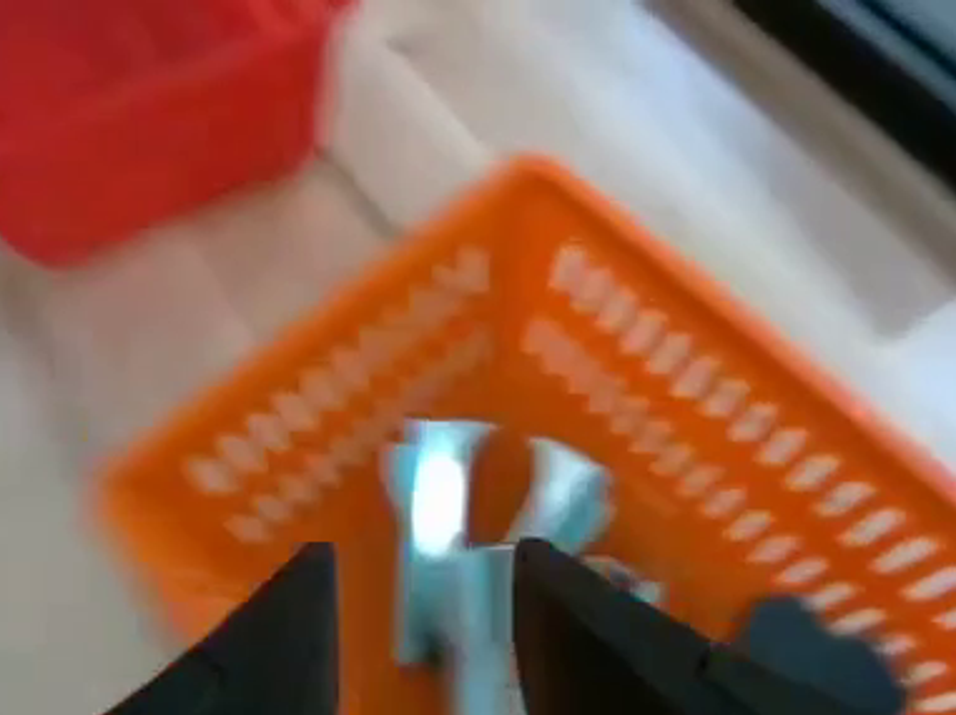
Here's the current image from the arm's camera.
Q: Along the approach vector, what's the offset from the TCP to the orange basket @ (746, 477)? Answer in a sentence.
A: Counting only the direction the gripper points, the orange basket @ (746, 477) is ahead of the jaw tips by 6.2 cm.
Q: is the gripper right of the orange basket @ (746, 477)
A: nope
